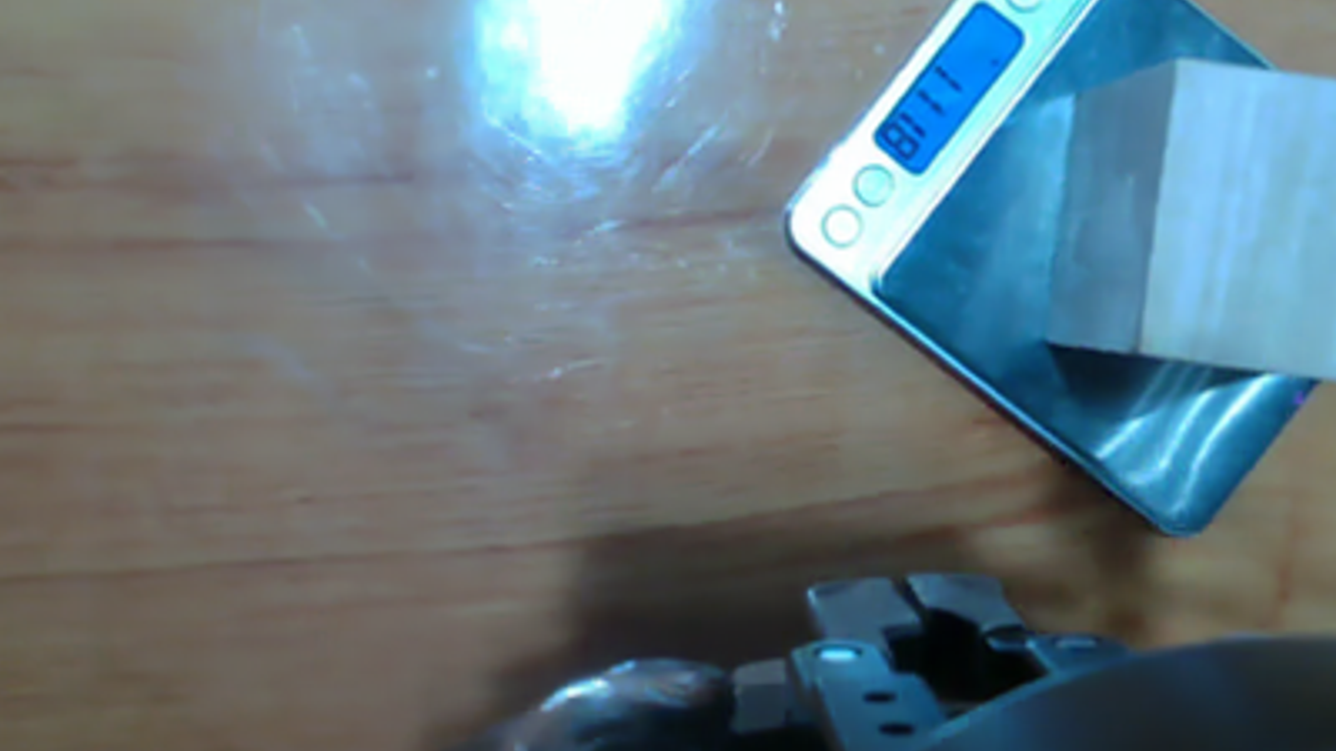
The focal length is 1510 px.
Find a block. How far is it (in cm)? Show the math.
Pixel: (1247, 255)
Edge pixels: (1234, 364), (1271, 73)
Size in the image = √((1271 − 1234)² + (364 − 73)²) = 293 px
True size ≈ 5.9 cm
Depth = focal length × true size ÷ size in the image = 1510 × 5.9 ÷ 293 = 30.4 cm
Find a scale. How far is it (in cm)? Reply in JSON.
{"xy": [923, 218], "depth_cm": 36.5}
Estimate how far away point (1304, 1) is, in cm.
38.1
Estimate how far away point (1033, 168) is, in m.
0.365
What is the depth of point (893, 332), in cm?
37.8
